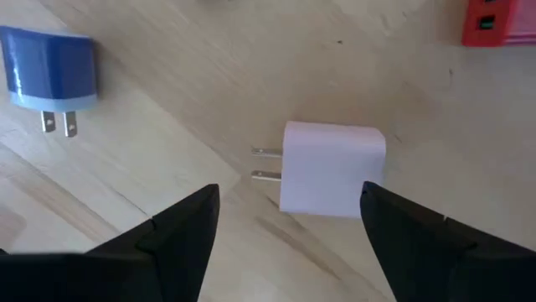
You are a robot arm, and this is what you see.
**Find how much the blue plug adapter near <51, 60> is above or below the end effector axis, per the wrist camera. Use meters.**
up: 0.051

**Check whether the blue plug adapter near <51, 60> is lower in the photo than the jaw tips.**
no

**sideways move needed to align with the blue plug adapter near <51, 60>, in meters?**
left: 0.102

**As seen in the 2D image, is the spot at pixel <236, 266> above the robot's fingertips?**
no

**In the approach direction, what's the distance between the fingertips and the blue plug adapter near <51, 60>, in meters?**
0.025

